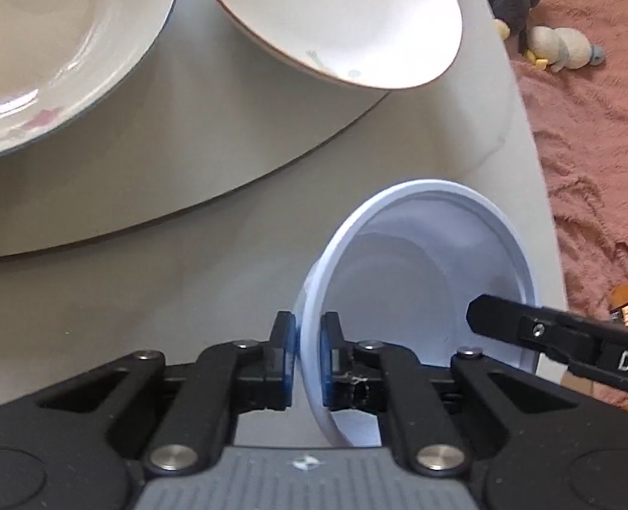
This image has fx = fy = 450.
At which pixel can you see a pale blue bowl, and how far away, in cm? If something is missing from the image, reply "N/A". column 423, row 274, 20.2cm
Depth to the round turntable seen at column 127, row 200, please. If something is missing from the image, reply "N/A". 19.1cm.
